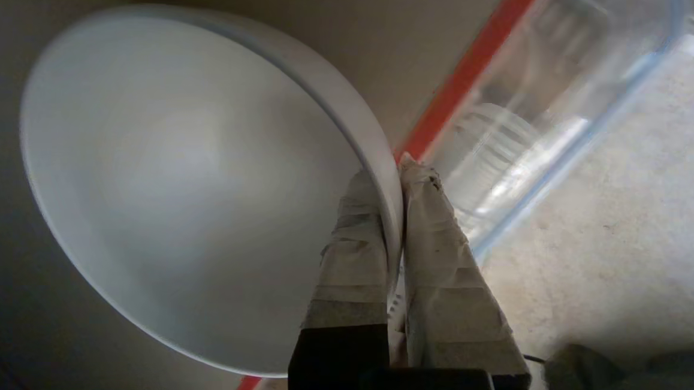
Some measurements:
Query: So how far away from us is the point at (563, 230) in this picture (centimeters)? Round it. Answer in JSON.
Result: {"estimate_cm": 60}
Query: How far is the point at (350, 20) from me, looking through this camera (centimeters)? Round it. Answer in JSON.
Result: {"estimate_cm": 14}
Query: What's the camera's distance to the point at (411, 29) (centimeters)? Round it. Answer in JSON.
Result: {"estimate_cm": 14}
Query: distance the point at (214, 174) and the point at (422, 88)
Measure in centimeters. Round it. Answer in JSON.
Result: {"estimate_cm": 9}
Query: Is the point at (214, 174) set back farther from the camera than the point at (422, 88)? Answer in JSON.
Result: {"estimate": true}
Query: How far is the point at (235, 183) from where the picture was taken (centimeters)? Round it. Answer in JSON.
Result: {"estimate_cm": 17}
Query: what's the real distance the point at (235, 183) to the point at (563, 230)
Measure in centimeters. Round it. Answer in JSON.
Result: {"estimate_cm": 59}
